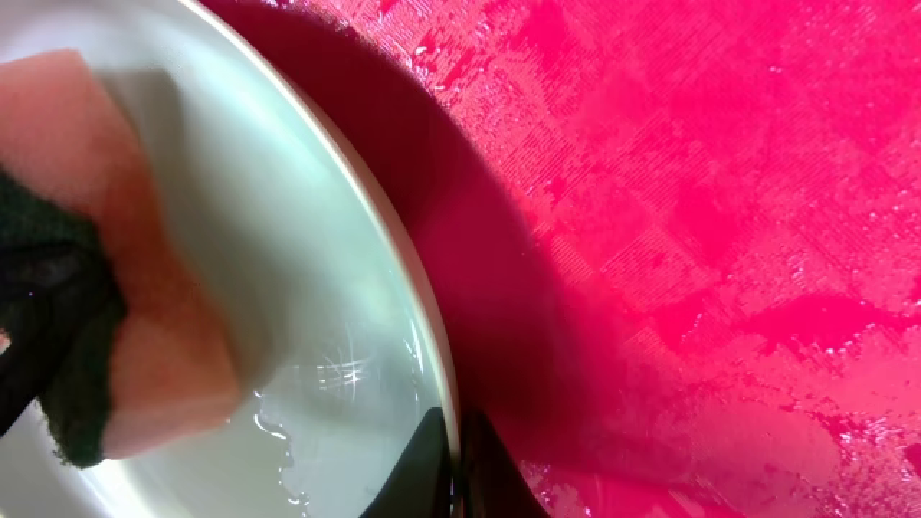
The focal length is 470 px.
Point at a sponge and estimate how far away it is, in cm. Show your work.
Location: (141, 389)
Opposite edges: (45, 55), (155, 446)
Apparent size = √((155 − 45)² + (446 − 55)²) = 406 px
True size ≈ 9.1 cm
Depth = focal length × true size / apparent size = 470 × 9.1 / 406 = 10.5 cm
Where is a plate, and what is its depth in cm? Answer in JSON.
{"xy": [285, 229], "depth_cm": 9.7}
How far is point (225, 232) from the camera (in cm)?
10.3
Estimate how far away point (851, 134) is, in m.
0.062
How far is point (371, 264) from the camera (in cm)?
9.1
